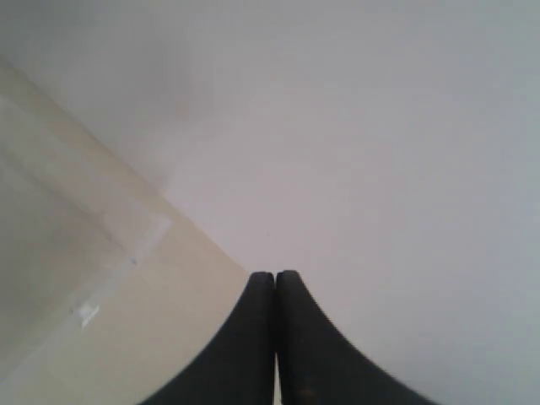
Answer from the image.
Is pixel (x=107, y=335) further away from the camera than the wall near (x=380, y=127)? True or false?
false
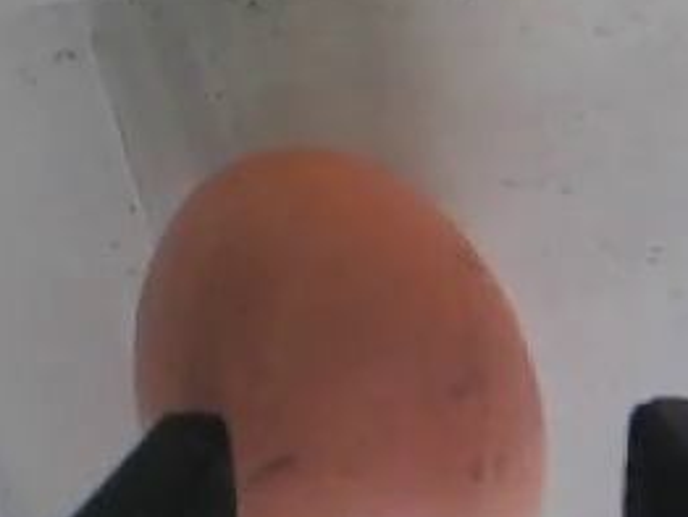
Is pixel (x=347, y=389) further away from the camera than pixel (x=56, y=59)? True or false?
false
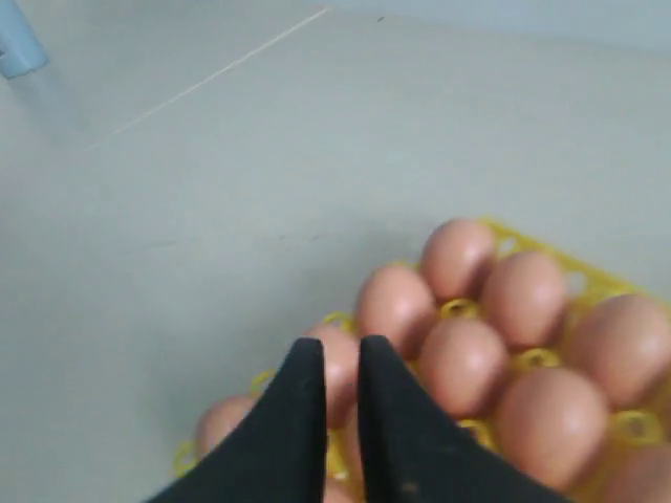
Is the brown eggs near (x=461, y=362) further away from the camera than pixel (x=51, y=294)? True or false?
false
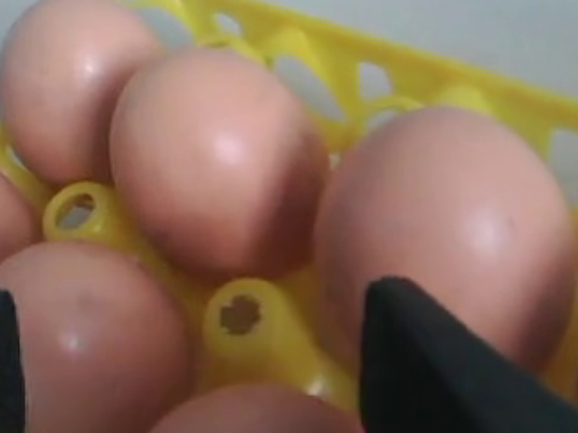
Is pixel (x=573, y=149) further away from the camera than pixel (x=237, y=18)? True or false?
false
